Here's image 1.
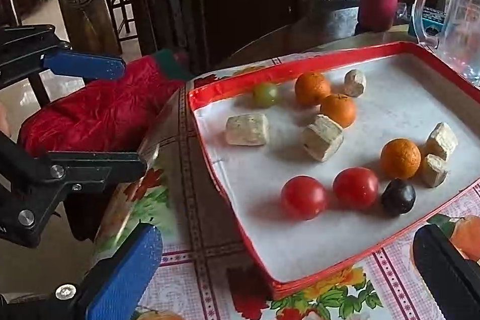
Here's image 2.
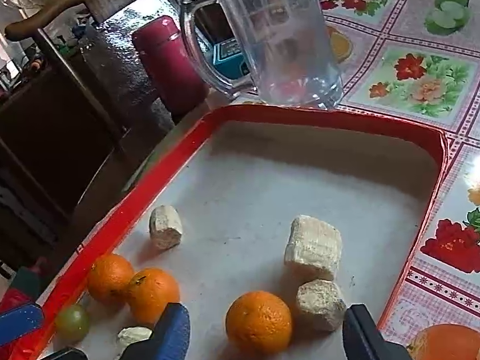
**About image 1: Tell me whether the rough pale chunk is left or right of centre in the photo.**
Right.

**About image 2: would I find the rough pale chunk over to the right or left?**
Left.

